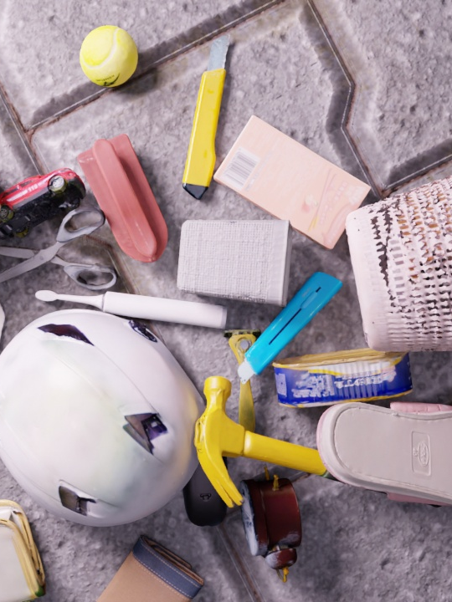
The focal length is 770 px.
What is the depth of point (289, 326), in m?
0.85
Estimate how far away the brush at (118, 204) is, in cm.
86.0
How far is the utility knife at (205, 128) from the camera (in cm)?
88.0
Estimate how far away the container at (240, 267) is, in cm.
84.0
